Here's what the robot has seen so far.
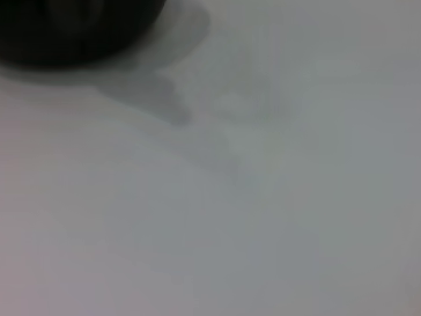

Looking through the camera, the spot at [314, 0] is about 43.5 cm away.
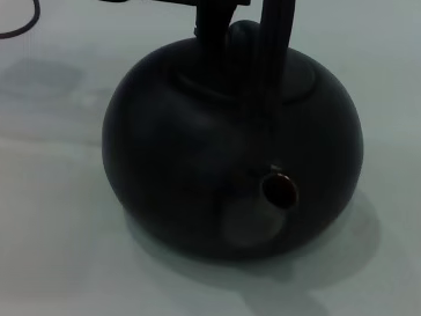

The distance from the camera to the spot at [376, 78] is 52.9 cm.
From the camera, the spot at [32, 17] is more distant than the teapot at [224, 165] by 28.5 cm.
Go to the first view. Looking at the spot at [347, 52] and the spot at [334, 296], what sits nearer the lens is the spot at [334, 296].
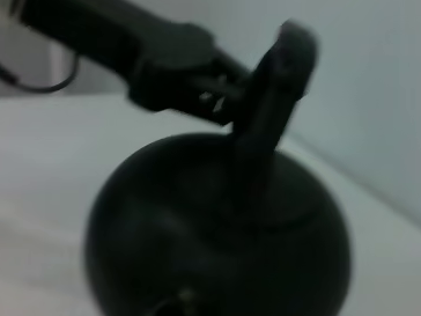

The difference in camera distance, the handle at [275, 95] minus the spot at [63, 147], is -36.8 cm.
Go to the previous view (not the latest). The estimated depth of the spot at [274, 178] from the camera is 25.4 cm.
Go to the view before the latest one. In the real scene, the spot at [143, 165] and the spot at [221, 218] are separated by 4.4 cm, point to point.
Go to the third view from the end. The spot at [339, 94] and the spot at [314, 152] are 5.0 cm apart.
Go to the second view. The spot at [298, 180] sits 30.2 cm from the camera.
